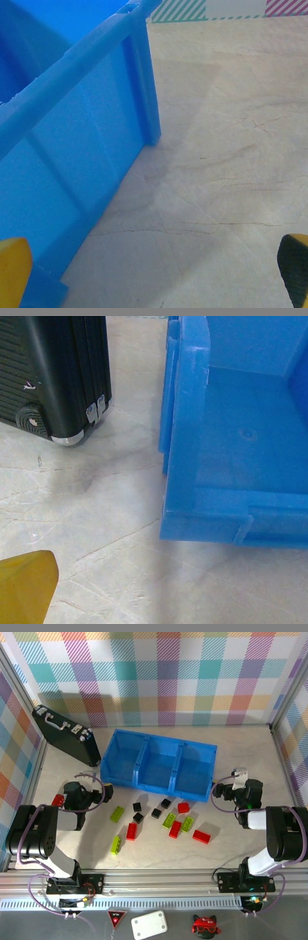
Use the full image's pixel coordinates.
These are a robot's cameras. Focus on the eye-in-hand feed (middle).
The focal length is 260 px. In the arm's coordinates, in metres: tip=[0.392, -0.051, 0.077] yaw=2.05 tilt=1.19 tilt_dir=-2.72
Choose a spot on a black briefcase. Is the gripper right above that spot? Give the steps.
Black briefcase: pixel (43, 371)
Spot straight below the gripper: (167, 607)
Gap right in the picture ≈ -0.076 m
Gap up in the picture ≈ 0.092 m
Picture right, in the arm's axes = (cos(yaw), sin(yaw)) = (cos(2.05), sin(2.05)) = (-0.461, 0.887)
Picture up, in the arm's axes = (-sin(yaw), cos(yaw)) = (-0.887, -0.461)
Move = gap right × picture right + gap up × picture up = -0.076 × (-0.461, 0.887) + 0.092 × (-0.887, -0.461) = (-0.047, -0.110) m
Target = tip + move = (0.392, -0.051) + (-0.047, -0.110) = (0.345, -0.161) m
Distance to move = √((-0.047)² + (-0.110)²) = 0.120 m
Lined up (within 0.02 m)? 0.120 ≥ 0.02, so no
